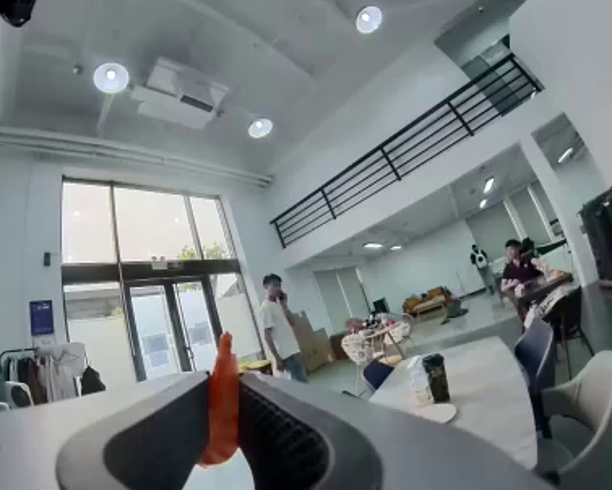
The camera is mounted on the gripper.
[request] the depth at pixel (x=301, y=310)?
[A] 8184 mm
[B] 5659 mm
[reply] B
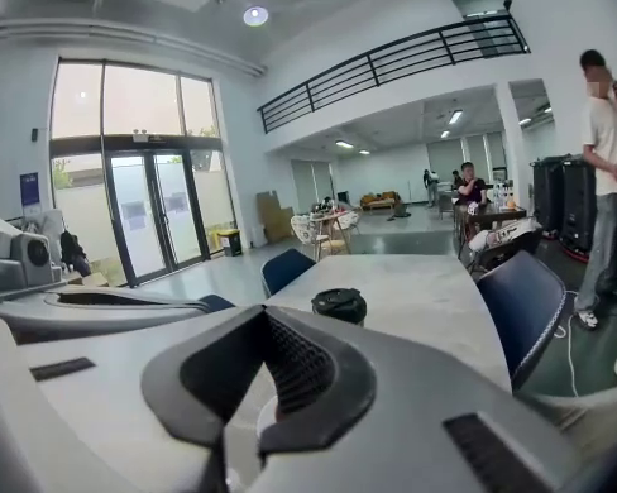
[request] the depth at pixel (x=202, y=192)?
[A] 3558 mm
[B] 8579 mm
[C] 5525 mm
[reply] A
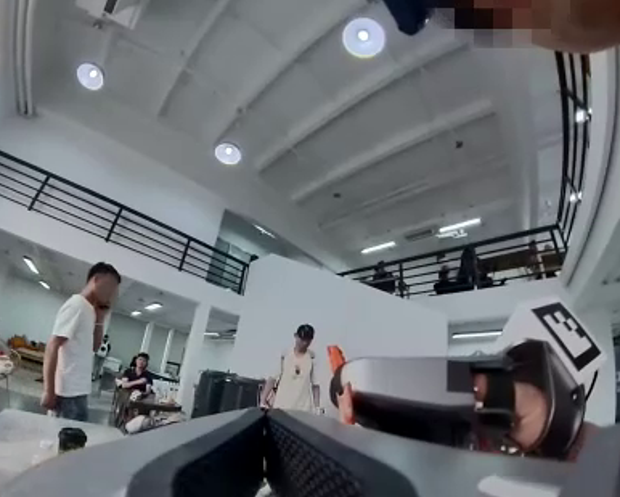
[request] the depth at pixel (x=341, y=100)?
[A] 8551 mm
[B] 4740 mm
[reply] B
